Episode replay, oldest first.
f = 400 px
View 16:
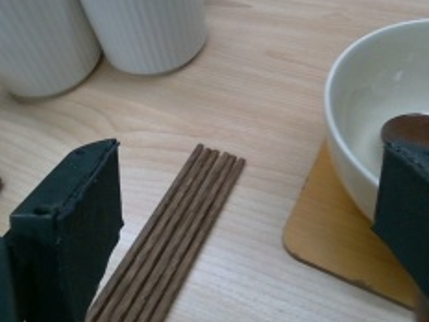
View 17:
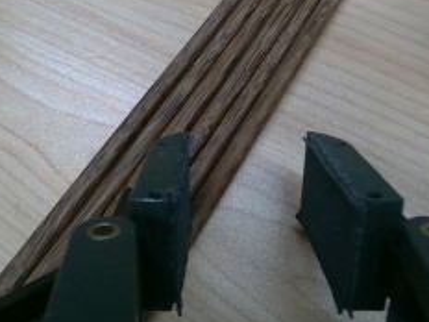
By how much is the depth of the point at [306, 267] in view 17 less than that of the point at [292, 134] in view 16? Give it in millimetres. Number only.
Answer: 148
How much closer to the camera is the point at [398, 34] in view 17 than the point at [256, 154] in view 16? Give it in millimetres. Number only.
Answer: 119
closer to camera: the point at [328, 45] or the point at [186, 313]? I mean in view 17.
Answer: point at [186, 313]
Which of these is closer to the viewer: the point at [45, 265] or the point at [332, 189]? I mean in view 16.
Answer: point at [45, 265]
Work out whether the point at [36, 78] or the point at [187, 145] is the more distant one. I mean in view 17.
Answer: point at [36, 78]
